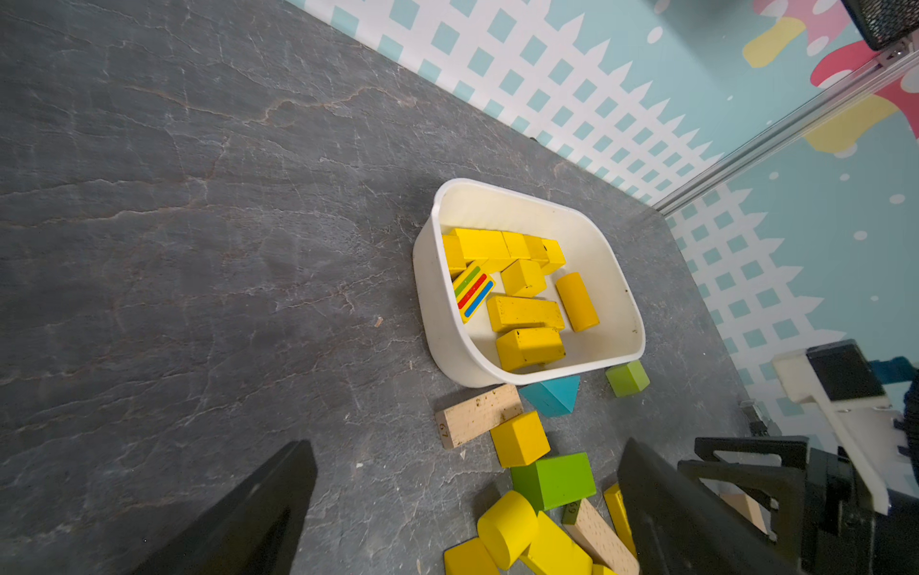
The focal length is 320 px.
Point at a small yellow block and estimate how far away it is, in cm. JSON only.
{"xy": [521, 442], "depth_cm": 23.5}
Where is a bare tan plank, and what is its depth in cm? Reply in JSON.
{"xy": [480, 414], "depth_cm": 24.3}
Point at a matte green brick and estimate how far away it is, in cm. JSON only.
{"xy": [553, 482], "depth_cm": 23.4}
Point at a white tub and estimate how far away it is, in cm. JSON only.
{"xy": [474, 204], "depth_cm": 29.9}
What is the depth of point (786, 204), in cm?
63.1
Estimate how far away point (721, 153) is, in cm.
69.4
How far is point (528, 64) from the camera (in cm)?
48.1
